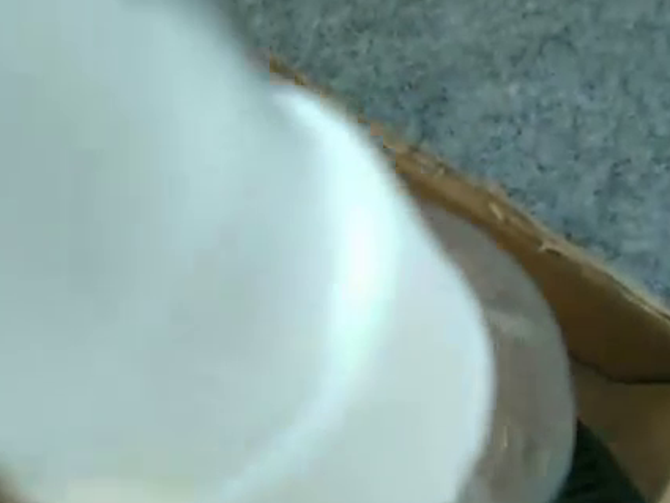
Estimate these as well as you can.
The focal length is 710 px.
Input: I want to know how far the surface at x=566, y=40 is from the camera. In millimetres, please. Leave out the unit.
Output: 157
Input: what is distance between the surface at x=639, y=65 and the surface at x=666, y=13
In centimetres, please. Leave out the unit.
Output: 1.4
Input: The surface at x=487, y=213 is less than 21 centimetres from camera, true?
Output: yes
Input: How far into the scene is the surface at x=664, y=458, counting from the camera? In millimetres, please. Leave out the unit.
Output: 110
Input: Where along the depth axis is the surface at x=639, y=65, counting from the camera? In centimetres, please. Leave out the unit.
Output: 15.5
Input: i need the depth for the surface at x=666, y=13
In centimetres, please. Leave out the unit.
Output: 15.7
